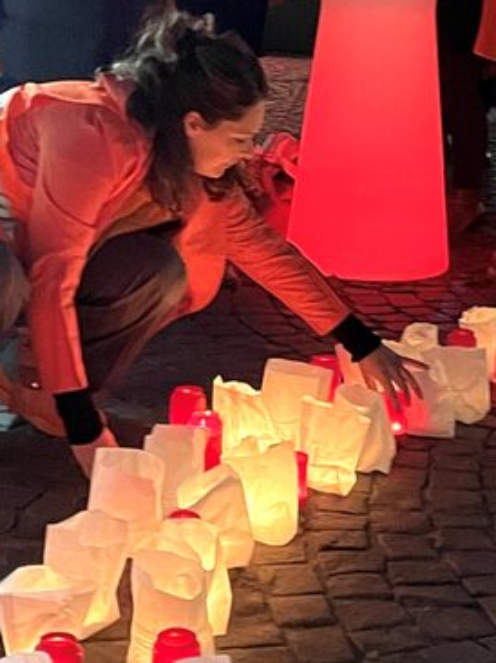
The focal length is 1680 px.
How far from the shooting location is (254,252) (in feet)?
12.8

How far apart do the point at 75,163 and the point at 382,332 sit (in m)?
1.87

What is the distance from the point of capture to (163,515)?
133 inches

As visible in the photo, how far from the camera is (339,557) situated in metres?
3.57

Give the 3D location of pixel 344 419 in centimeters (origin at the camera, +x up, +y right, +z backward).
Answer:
(-20, 22, -390)

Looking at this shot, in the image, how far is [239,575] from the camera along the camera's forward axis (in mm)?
3467

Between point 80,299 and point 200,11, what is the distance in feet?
8.38

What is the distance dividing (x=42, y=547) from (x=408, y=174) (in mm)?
2464

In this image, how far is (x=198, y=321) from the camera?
5.32 m

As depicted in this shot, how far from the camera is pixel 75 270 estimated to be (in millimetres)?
3546

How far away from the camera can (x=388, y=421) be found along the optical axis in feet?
13.1

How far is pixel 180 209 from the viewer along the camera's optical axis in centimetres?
365

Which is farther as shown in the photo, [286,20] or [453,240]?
[286,20]

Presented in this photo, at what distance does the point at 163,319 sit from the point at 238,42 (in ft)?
2.85

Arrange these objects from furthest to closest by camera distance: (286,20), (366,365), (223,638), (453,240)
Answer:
(286,20)
(453,240)
(366,365)
(223,638)

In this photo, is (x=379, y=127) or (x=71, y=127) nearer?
(x=71, y=127)

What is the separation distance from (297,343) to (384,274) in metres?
0.72

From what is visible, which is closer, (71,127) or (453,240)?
(71,127)

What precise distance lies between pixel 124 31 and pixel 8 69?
1.45ft

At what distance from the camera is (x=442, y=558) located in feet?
11.8

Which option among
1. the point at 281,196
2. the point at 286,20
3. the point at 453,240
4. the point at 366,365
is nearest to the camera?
the point at 366,365

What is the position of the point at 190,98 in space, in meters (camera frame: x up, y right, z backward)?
(0.48, -0.12, -3.46)

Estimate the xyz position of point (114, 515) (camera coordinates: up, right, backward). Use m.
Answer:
(-0.35, -0.26, -3.29)
